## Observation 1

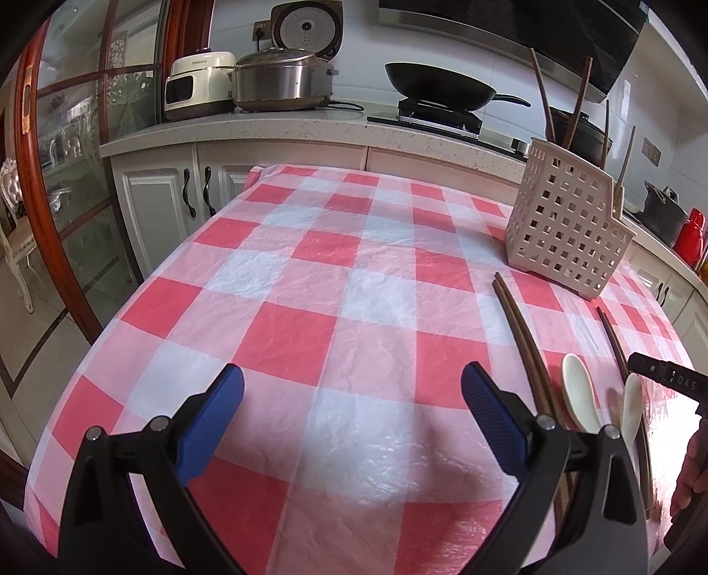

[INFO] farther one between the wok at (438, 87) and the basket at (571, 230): the wok
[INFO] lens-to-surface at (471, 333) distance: 19.1 cm
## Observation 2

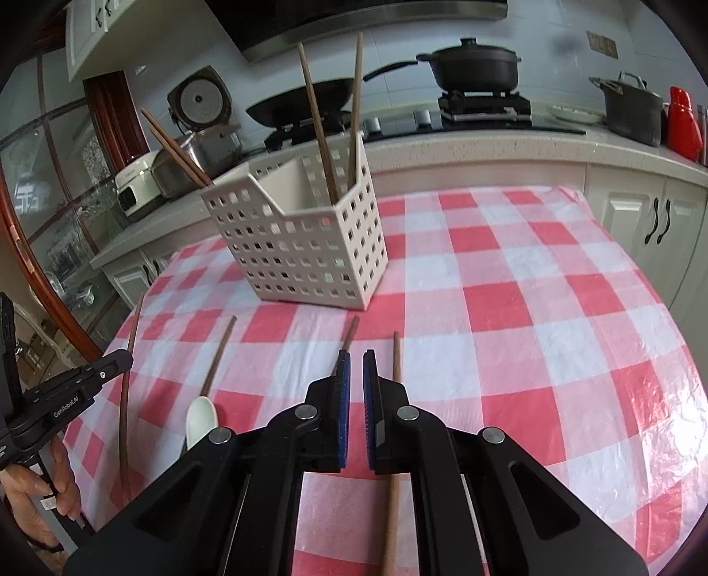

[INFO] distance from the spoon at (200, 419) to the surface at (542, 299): 31.6 cm
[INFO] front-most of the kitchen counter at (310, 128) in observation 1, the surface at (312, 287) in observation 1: the surface at (312, 287) in observation 1
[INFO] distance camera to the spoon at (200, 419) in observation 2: 18.4 cm
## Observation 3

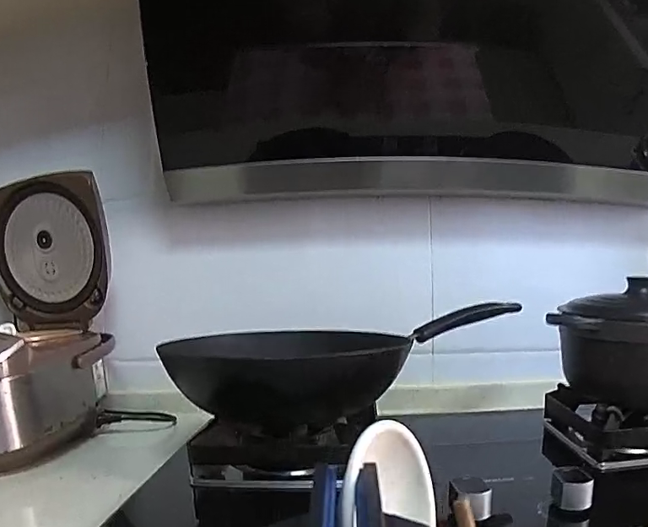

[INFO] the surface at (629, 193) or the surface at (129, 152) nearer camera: the surface at (629, 193)
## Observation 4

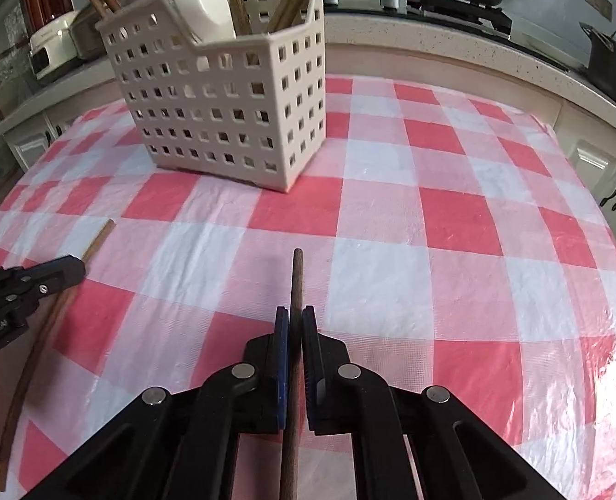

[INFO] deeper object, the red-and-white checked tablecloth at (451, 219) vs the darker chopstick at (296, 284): the red-and-white checked tablecloth
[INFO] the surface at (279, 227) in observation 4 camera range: 17.5 cm
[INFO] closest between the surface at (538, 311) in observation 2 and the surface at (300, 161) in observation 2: the surface at (538, 311) in observation 2
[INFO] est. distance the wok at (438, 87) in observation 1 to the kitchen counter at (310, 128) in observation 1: 35.1 cm
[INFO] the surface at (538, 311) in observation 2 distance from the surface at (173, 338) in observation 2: 41.8 cm
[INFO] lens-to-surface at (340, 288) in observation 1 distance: 21.5 cm
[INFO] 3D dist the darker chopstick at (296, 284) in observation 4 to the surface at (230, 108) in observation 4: 10.9 cm
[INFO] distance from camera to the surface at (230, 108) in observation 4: 15.0 cm
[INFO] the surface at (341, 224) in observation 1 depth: 29.8 cm
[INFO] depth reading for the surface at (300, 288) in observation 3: 90.3 cm
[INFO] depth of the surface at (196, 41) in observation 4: 11.6 cm
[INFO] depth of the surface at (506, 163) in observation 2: 36.8 cm
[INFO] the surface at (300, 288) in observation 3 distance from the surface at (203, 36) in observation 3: 45.1 cm
